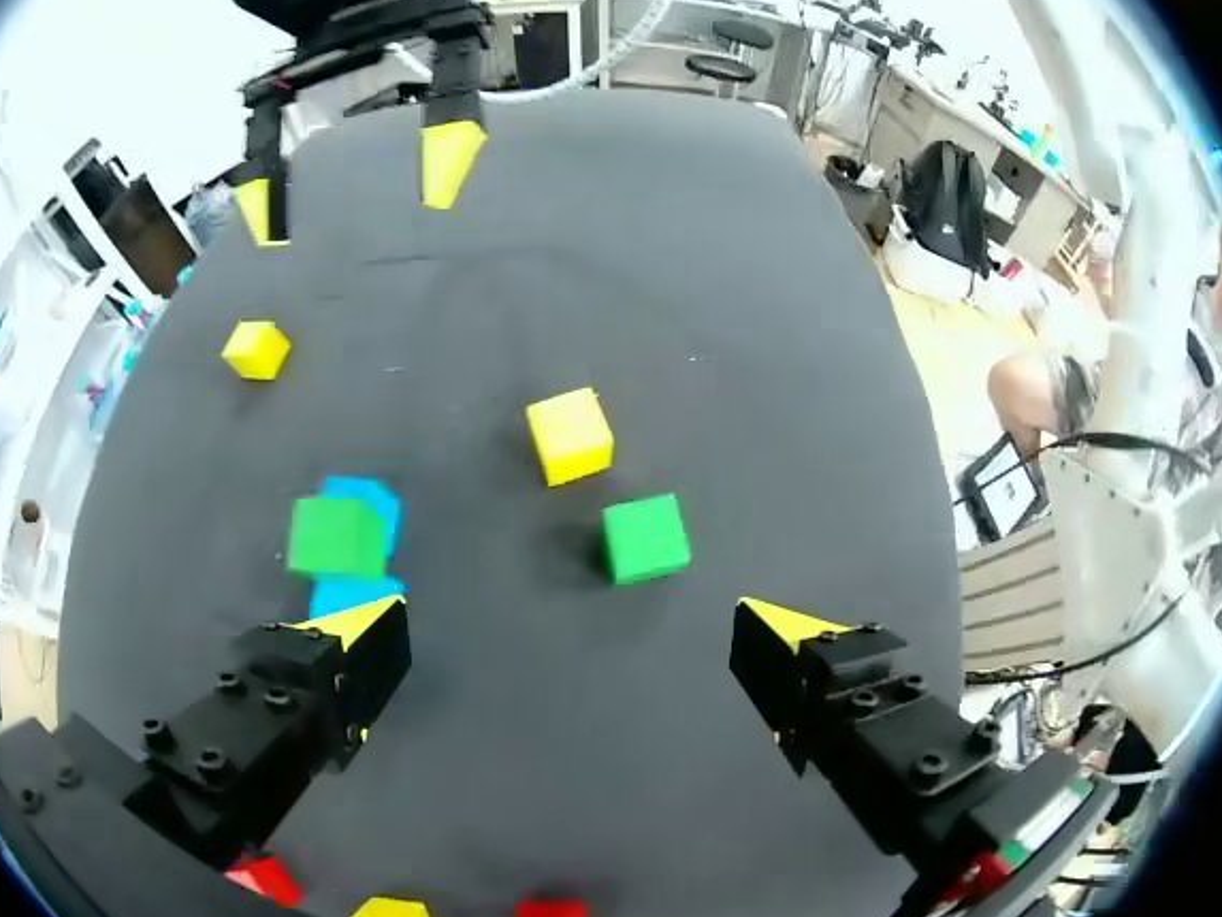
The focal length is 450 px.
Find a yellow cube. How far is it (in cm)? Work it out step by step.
Pixel: (574, 440)
Edge pixels: (535, 448), (606, 424)
Span in pixels = sqrt((606 - 535)**2 + (448 - 424)**2) = 75 px
Physical span ~ 3.3 cm
Depth = focal length * physical span / span in pixels = 450 * 3.3 / 75 = 19.8 cm
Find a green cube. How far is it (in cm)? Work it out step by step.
Pixel: (645, 532)
Edge pixels: (606, 547), (683, 530)
Span in pixels = sqrt((683 - 606)**2 + (547 - 530)**2) = 79 px
Physical span ~ 3.2 cm
Depth = focal length * physical span / span in pixels = 450 * 3.2 / 79 = 18.2 cm
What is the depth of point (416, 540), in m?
0.21
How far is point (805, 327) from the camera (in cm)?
26.1
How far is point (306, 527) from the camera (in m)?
0.15
